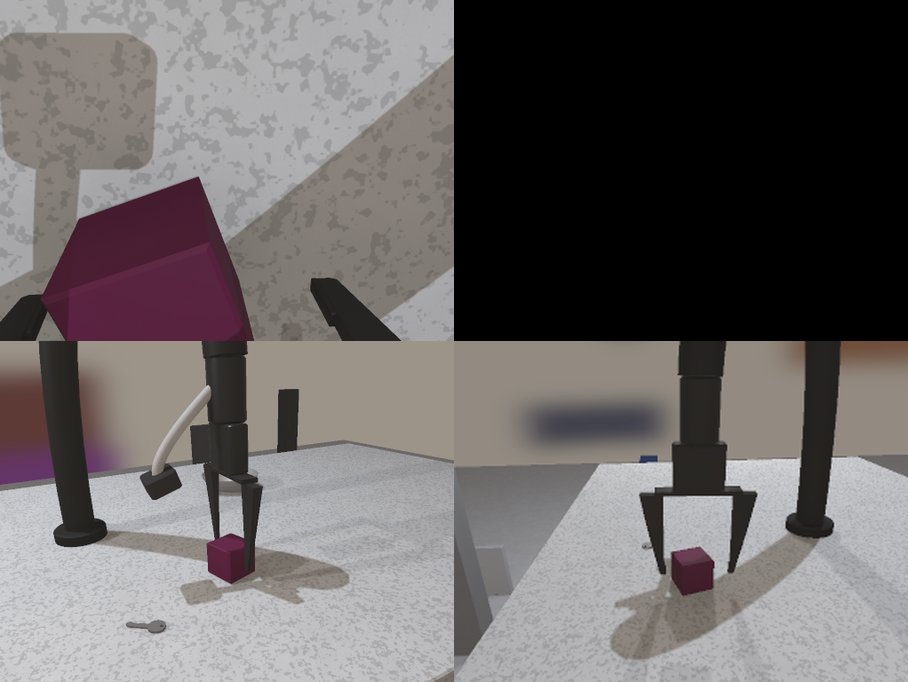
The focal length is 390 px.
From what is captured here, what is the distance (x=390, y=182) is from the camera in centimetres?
15.5

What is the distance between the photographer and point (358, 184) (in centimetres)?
15.4

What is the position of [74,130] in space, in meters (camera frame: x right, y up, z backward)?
(-0.054, 0.014, -0.132)

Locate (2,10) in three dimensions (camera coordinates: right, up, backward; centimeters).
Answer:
(-7.1, 5.1, -11.6)

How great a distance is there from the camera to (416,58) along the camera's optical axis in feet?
0.457

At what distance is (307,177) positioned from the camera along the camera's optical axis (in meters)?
0.150

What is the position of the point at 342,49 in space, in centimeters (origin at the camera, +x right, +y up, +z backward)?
(3.8, 4.1, -13.5)

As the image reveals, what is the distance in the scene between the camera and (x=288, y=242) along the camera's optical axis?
15.9 cm

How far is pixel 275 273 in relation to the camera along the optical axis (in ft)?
0.538

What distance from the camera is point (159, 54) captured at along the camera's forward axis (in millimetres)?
127

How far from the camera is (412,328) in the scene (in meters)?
0.183

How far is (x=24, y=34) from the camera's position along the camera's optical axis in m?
0.119
